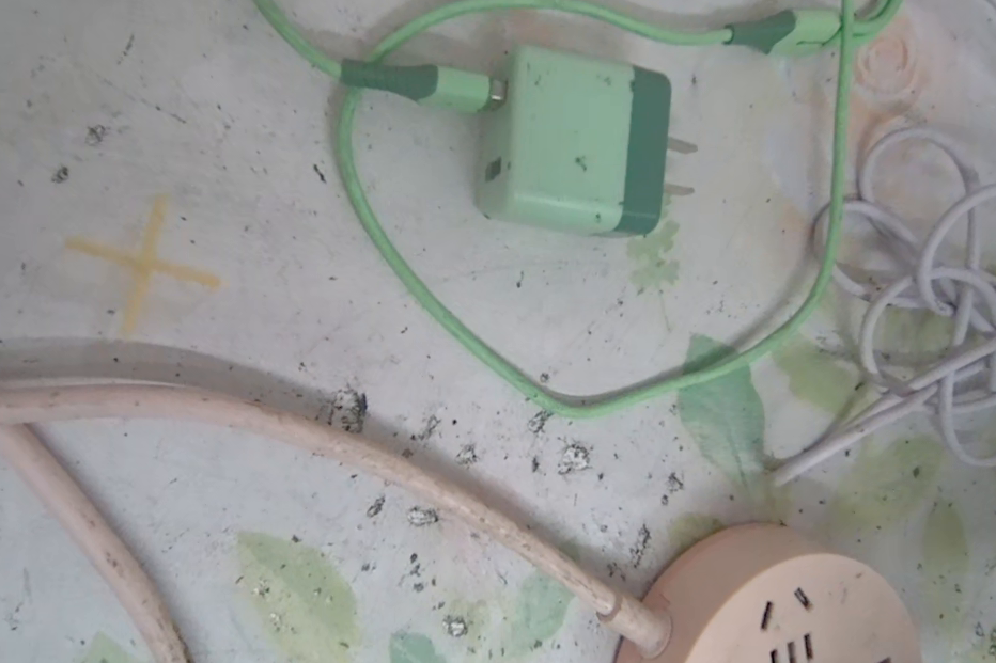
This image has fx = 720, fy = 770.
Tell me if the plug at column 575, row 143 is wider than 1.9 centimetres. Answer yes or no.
Yes
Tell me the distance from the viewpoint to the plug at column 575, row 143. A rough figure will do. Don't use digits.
Eighteen centimetres
